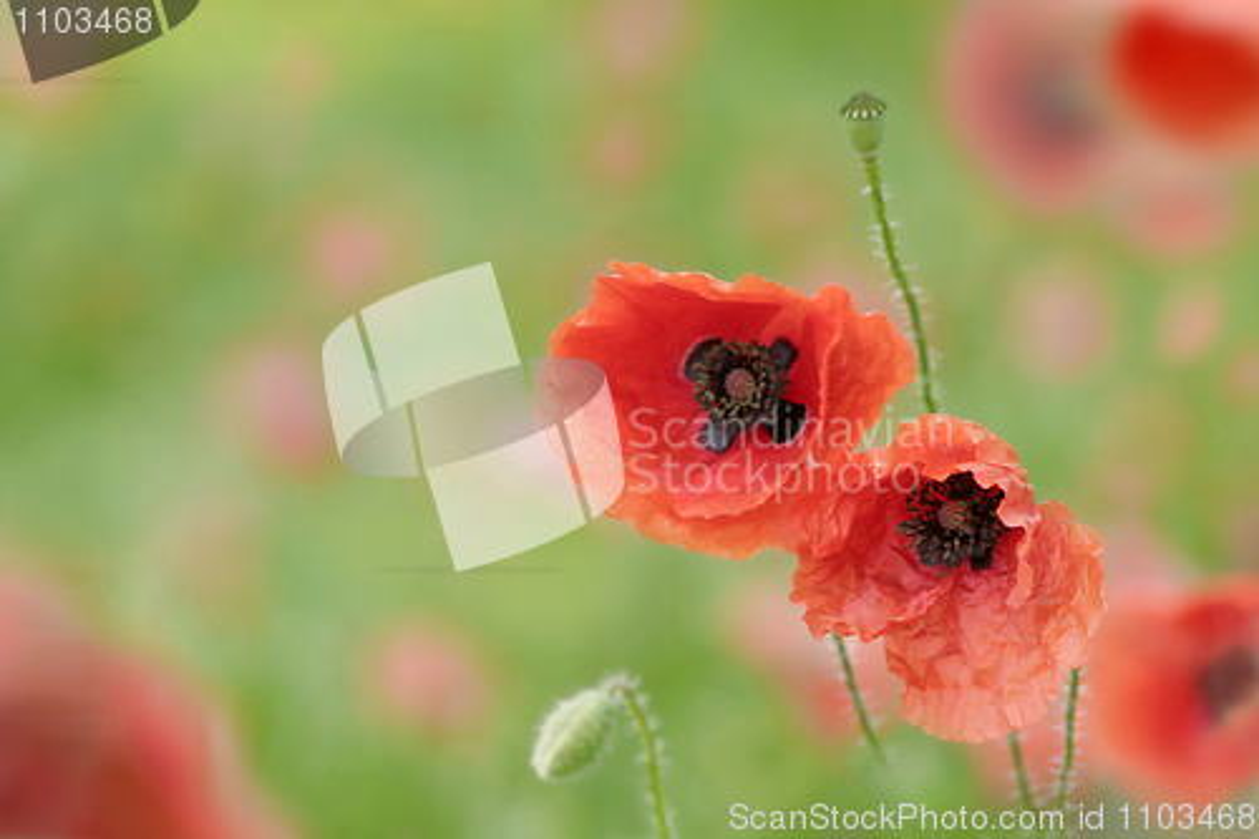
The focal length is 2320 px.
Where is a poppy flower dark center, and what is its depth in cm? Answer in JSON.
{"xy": [744, 389], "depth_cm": 45.5}
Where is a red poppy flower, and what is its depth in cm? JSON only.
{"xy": [728, 396], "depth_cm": 45.3}
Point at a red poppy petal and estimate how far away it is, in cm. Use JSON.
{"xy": [1003, 641], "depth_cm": 42.1}
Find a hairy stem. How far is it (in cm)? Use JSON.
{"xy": [902, 280], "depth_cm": 43.2}
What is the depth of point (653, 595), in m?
0.58
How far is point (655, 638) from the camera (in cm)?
57.5
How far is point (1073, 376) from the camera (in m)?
0.58
